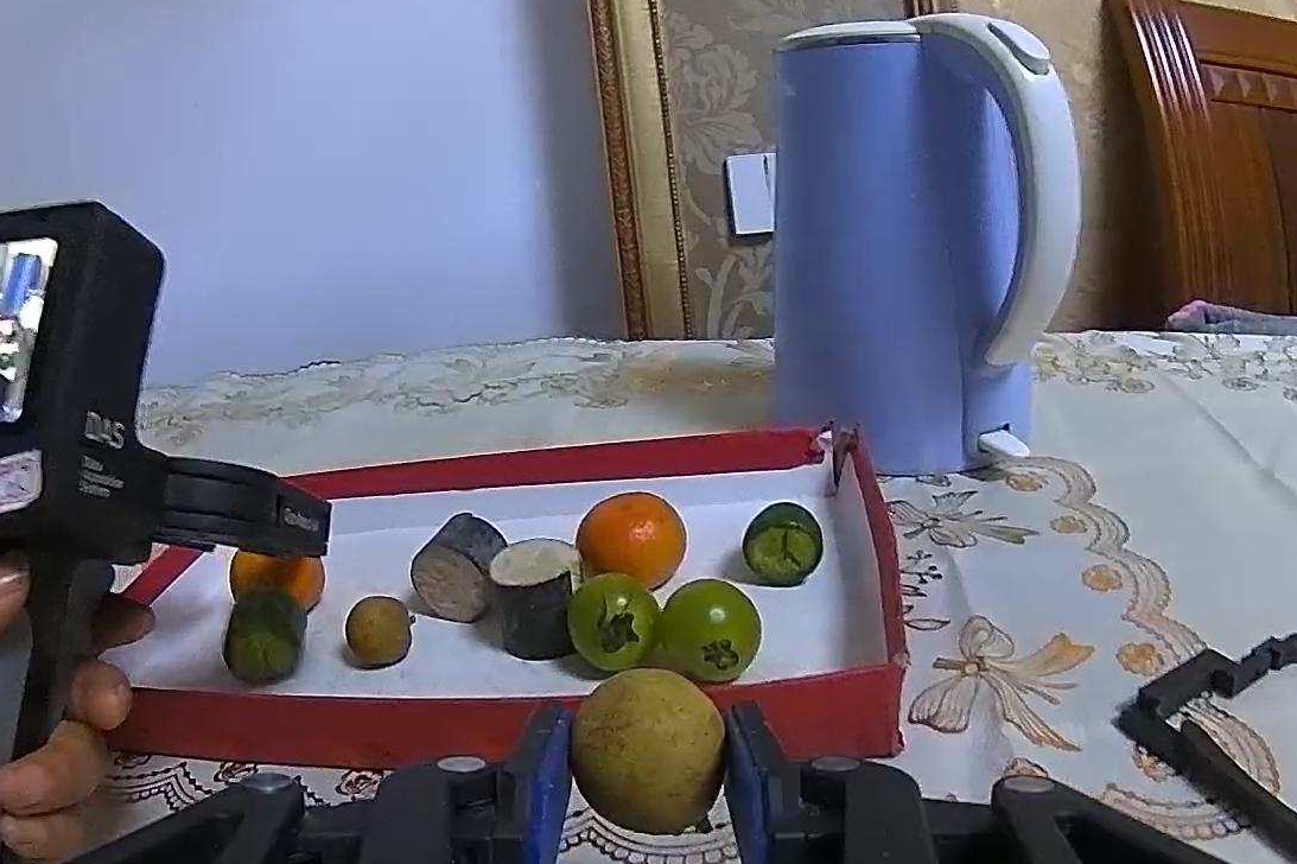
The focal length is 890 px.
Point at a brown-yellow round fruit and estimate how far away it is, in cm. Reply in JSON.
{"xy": [649, 748], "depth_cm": 12.5}
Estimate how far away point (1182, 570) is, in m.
0.326
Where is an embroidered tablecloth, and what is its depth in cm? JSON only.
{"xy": [1132, 552], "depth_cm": 34.2}
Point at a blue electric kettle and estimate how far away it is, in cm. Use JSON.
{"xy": [904, 241], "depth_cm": 40.5}
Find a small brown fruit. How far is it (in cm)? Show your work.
Position in the image: (379, 631)
Edges: (377, 596), (377, 669)
Apparent size = 669 - 596 = 73 px
True size ≈ 2.8 cm
Distance = focal length * true size / apparent size = 890 * 2.8 / 73 = 34.1 cm
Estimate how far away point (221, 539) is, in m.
0.224
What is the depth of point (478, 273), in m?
1.059
